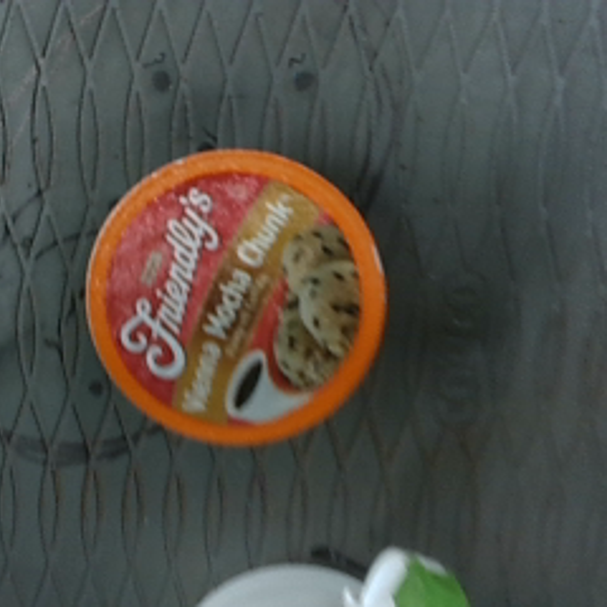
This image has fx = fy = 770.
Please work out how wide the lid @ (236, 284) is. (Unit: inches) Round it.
2 in.
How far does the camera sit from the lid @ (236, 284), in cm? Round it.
13 cm.
